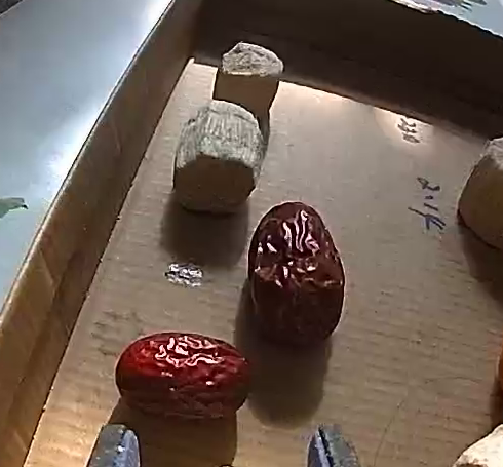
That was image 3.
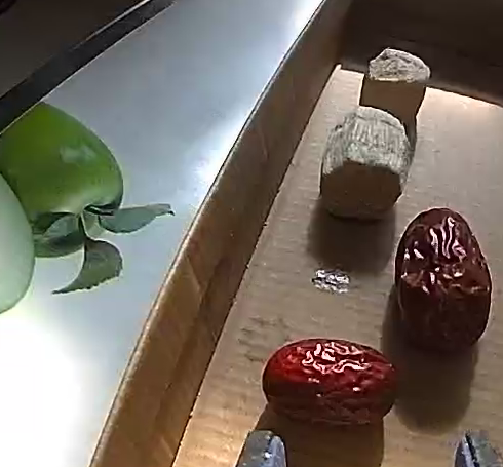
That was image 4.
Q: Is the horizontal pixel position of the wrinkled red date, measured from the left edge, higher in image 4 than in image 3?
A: yes
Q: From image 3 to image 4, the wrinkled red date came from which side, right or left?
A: left
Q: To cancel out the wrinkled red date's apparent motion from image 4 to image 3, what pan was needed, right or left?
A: left
